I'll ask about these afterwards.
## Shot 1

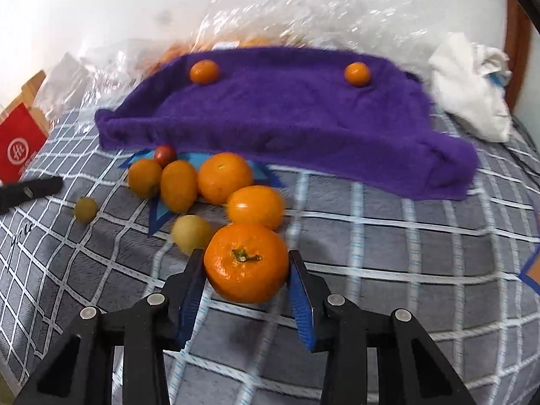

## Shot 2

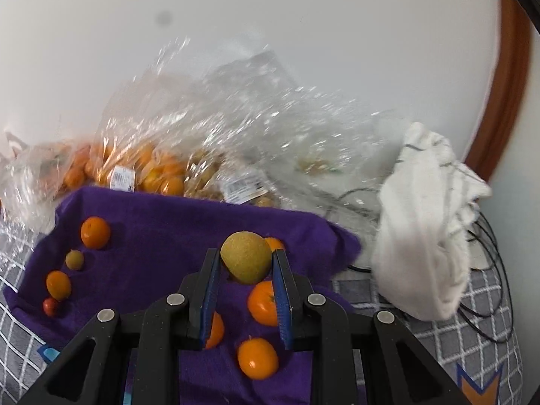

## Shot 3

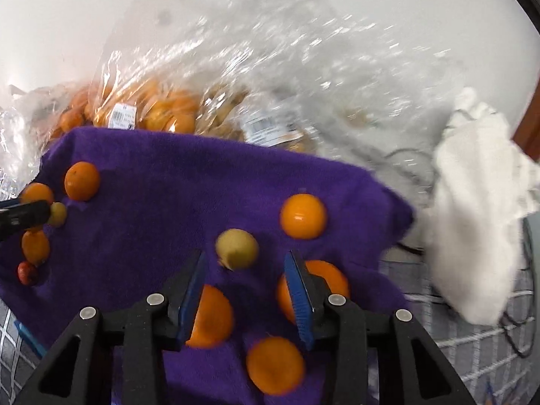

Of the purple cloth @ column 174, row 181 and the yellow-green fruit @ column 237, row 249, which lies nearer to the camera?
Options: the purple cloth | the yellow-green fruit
the yellow-green fruit
